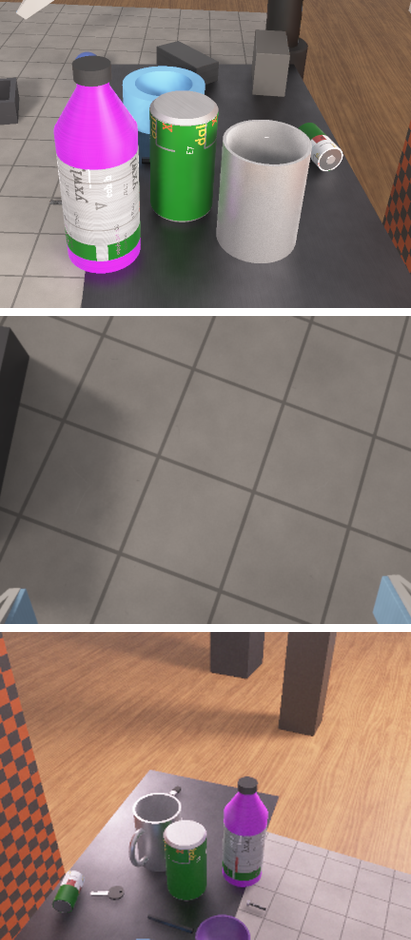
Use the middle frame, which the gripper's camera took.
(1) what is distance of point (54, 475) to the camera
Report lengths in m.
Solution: About 0.229 m.
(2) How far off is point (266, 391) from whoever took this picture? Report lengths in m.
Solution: About 0.251 m.
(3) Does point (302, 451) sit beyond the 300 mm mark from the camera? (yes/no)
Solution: No.
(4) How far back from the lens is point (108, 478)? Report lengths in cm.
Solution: About 23.1 cm.
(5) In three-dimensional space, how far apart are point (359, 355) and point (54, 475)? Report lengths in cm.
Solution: About 19.9 cm.
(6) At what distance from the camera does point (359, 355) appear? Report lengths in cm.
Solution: About 26.2 cm.
